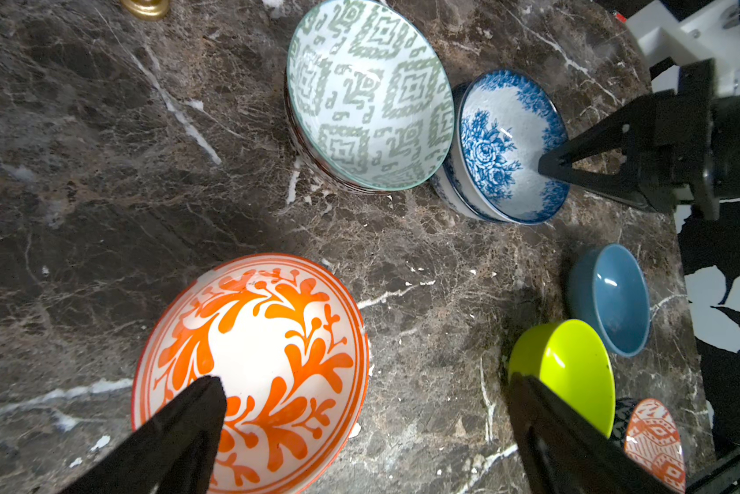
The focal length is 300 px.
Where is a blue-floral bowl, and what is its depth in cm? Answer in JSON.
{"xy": [510, 123], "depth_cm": 27.0}
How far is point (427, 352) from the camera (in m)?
0.260
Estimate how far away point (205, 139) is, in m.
0.208
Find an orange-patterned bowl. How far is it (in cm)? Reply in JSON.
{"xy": [265, 325], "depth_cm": 19.4}
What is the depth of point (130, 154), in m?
0.188
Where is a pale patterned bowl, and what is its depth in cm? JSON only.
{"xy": [368, 84], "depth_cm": 23.1}
